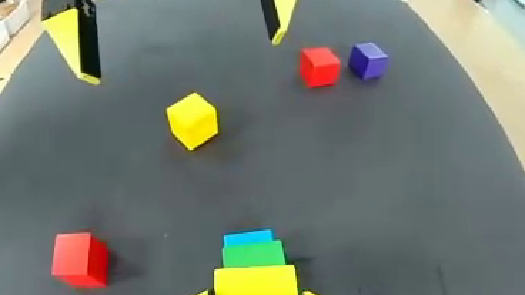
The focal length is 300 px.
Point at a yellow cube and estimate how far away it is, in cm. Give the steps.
Pixel: (191, 117)
Endpoints: (180, 99), (206, 141)
Size in pixels = √((206 − 180)² + (141 − 99)²) = 49 px
Real size ≈ 4.1 cm
Depth = focal length × real size / size in pixels = 300 × 4.1 / 49 = 25.1 cm
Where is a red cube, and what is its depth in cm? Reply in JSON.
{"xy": [321, 64], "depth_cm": 27.9}
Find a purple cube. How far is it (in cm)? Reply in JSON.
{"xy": [368, 60], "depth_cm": 29.3}
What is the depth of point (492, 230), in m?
0.22
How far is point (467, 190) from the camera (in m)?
0.25
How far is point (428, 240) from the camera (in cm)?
21.8
